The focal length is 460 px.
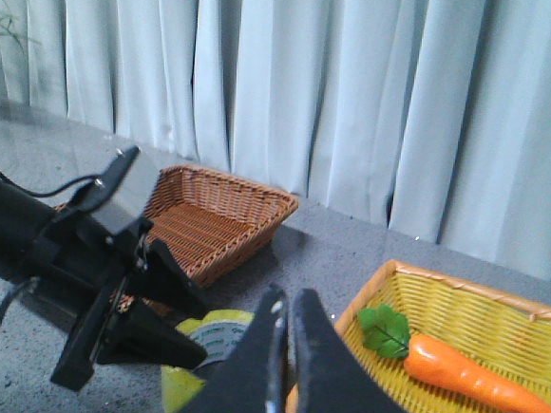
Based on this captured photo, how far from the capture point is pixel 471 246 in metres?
0.691

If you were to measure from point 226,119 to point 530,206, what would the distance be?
539 mm

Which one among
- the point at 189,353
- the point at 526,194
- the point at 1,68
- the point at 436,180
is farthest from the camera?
the point at 1,68

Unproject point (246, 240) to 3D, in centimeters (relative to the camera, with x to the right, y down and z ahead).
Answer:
(-3.4, 4.0, 55.2)

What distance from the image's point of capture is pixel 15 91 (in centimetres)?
128.3

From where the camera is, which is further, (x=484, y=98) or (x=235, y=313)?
(x=484, y=98)

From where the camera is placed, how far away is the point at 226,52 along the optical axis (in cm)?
83.4

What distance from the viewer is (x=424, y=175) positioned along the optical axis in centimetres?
68.2

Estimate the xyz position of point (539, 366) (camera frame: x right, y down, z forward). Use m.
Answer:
(0.254, 0.155, 0.450)

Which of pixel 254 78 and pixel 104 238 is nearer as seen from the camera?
pixel 104 238

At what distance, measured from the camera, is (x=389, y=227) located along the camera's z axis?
746mm

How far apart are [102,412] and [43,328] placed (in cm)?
13.9

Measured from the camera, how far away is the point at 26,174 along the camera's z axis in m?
0.859

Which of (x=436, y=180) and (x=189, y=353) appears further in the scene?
(x=436, y=180)

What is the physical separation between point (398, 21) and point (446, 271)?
348 millimetres

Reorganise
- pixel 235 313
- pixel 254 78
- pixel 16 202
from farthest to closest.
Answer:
1. pixel 254 78
2. pixel 235 313
3. pixel 16 202

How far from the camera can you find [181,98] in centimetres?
92.0

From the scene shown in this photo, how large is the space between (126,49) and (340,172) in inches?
21.59

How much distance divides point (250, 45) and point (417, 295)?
19.87 inches

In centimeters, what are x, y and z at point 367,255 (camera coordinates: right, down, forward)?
(13.2, 7.1, 66.6)

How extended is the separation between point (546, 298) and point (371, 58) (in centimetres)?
39.6

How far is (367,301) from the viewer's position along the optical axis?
456 millimetres

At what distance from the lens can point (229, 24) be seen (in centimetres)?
81.1
